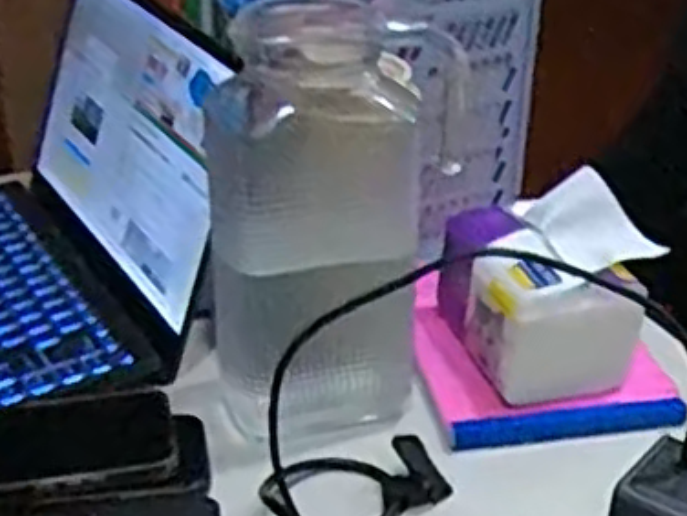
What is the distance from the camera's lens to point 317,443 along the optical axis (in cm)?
69.8

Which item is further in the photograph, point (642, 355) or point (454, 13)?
point (454, 13)

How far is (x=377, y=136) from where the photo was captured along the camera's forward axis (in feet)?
2.09

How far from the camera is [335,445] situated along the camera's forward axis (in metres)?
0.70

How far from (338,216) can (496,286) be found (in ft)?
0.41

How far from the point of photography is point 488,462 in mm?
687

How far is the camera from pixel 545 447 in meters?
0.71

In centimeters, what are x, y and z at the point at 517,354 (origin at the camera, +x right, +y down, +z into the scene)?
(11.2, 6.2, 68.5)

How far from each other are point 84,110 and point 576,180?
405mm

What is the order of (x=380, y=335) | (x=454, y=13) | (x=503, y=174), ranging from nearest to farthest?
(x=380, y=335) < (x=454, y=13) < (x=503, y=174)

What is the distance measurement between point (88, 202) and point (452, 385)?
13.49 inches

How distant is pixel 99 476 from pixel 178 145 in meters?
0.26

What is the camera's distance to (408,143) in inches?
25.34

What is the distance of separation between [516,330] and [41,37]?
0.76m

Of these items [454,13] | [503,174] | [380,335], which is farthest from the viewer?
[503,174]

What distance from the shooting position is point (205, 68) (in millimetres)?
759

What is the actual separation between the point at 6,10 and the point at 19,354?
475 mm

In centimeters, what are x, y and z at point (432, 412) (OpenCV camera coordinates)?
(5.8, 10.0, 69.6)

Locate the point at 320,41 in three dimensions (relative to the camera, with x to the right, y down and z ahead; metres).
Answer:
(-0.013, -0.128, 0.655)

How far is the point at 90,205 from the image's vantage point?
873mm

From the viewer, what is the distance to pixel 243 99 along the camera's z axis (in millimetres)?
642

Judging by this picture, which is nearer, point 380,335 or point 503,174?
point 380,335
